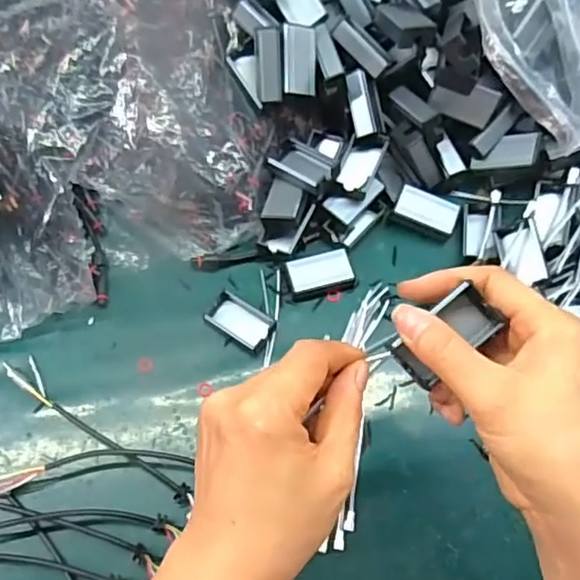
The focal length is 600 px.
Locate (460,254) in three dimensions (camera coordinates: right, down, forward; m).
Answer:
(0.137, -0.027, 0.507)

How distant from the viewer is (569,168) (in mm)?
503

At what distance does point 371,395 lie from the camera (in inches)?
17.98

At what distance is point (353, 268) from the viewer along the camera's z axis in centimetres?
49.6

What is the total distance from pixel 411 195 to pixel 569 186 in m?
0.119

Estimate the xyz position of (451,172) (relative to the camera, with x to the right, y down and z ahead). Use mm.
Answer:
(131, -95, 514)

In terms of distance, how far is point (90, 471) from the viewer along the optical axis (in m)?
0.427

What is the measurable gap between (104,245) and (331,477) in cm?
32.5

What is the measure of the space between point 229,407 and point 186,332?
243 millimetres

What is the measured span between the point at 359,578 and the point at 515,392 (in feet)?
0.677

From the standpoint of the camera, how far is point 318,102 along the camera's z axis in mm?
503

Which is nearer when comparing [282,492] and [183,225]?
[282,492]

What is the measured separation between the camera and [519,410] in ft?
0.873

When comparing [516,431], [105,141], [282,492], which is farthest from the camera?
[105,141]

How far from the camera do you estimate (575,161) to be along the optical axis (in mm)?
499

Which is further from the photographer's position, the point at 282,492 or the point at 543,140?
the point at 543,140

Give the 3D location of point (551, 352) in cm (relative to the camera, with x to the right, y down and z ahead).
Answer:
(11.6, 2.9, 27.8)

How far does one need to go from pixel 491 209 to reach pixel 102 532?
395 mm

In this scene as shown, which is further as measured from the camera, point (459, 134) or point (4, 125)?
point (459, 134)

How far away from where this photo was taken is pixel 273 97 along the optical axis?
45.9cm

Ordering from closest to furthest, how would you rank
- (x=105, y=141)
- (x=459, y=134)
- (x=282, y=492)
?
(x=282, y=492), (x=105, y=141), (x=459, y=134)

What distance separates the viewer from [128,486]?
0.415 m

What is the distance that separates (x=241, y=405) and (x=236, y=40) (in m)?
0.345
